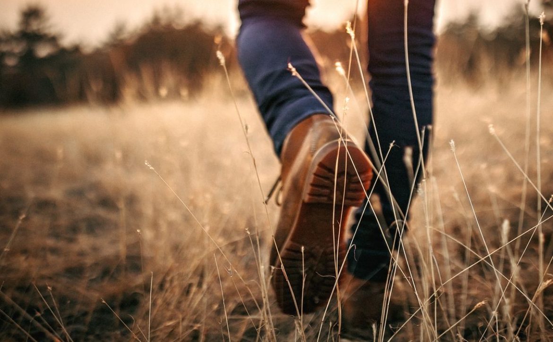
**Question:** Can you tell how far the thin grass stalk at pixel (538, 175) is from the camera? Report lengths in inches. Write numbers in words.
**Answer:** Thirty inches.

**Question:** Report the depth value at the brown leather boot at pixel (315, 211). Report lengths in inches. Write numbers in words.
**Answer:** Thirty inches.

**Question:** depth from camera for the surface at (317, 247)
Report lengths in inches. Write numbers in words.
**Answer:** Thirty inches.

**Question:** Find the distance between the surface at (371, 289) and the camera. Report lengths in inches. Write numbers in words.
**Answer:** Thirty-four inches.

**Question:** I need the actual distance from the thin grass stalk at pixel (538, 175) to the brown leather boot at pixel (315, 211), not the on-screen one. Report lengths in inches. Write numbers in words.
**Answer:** Thirteen inches.

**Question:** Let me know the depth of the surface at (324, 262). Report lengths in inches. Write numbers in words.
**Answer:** Thirty inches.

